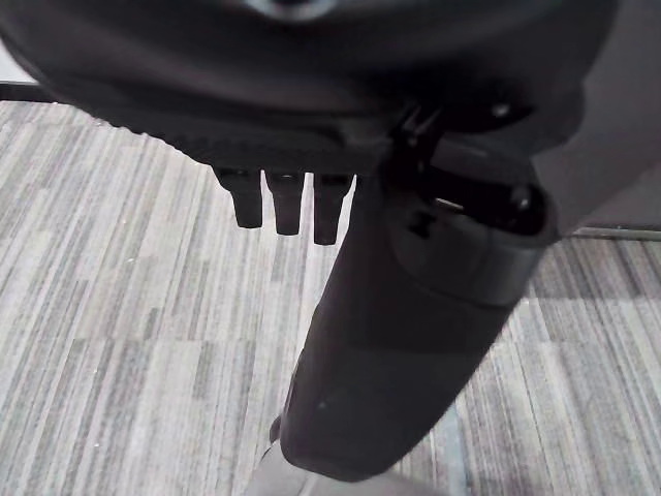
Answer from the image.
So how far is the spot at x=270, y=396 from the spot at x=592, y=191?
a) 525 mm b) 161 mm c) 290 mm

a)

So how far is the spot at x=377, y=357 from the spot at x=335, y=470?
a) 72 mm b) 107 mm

a)

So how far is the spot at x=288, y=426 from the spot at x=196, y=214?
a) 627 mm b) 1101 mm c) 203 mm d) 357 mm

a)

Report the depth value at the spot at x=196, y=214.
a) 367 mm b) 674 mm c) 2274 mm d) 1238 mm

b)

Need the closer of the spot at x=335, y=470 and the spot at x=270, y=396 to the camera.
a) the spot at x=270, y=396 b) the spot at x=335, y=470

b)

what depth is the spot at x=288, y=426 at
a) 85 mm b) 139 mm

b)

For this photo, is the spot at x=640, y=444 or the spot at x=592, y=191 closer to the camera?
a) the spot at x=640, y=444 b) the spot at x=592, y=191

b)

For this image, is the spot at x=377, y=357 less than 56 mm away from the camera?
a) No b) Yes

a)

